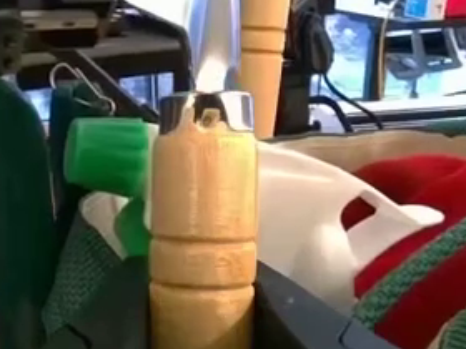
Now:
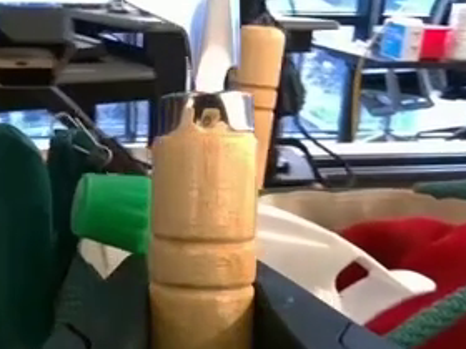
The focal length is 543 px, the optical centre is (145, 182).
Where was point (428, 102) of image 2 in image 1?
[455, 62]
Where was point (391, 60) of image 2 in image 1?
[416, 20]
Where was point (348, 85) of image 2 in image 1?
[372, 48]
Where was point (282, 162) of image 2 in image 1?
[312, 120]
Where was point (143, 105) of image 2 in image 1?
[167, 77]
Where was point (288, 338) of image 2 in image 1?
on the gripper
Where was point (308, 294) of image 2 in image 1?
on the gripper
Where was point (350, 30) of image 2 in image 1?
out of view
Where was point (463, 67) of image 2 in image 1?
out of view
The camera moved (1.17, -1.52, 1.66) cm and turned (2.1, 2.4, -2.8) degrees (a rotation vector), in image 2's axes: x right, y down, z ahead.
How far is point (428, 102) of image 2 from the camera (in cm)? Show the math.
In image 1: (455, 62)
Lens distortion: small
Without the rotation = (455, 62) rotated by (-2.1, -2.4, 2.8) degrees = (428, 99)
Parallax in y = 99 - 102 = -3 px, too small to triangulate
Estimated depth ≈ 307.9 cm
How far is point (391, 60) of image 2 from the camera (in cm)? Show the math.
In image 1: (416, 20)
Lens distortion: small
Without the rotation = (416, 20) rotated by (-2.1, -2.4, 2.8) degrees = (393, 57)
Parallax in y = 57 - 60 = -3 px, too small to triangulate
Estimated depth ≈ 214.8 cm
